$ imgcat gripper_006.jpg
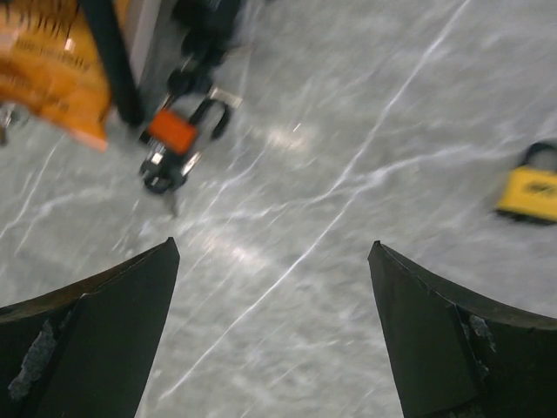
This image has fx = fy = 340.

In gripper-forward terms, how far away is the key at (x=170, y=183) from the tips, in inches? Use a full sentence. To be level with the key at (x=170, y=183), the gripper must still advance 6.4 inches.
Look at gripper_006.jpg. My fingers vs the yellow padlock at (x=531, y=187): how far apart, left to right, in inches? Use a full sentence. I need to move sideways to line up with the yellow padlock at (x=531, y=187), and the move is 7.8 inches right.
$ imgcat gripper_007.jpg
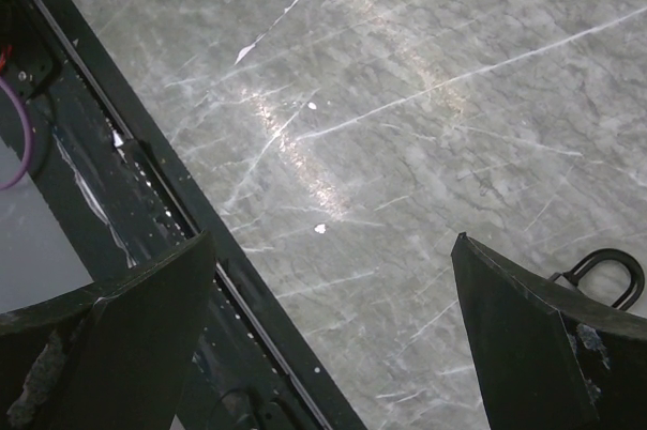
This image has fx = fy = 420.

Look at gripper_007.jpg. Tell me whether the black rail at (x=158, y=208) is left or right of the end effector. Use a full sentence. Compared with the jaws, the black rail at (x=158, y=208) is off to the left.
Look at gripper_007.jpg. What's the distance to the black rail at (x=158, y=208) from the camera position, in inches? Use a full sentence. Along the camera's viewing axis, the black rail at (x=158, y=208) is 16.2 inches out.
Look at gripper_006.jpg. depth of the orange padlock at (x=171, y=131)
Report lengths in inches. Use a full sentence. Relative to the camera, the orange padlock at (x=171, y=131) sits at a depth of 13.2 inches.
